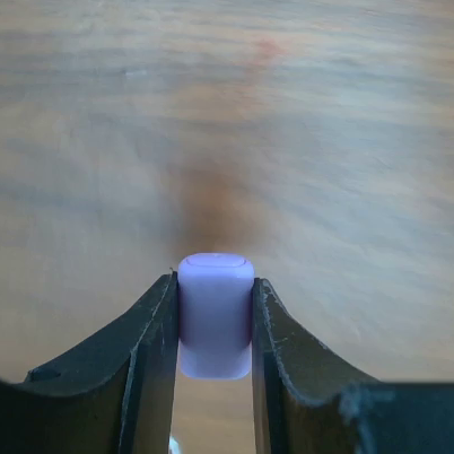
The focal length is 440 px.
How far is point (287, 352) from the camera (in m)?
0.08
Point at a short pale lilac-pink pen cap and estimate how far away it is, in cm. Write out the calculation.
Position in the image: (216, 317)
Endpoints: (216, 253), (216, 380)
Apparent size = 380 - 253 = 127 px
Real size: about 4.0 cm
Depth = focal length * real size / apparent size = 440 * 4.0 / 127 = 13.9 cm
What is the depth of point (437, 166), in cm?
19.4
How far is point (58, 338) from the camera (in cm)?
20.8
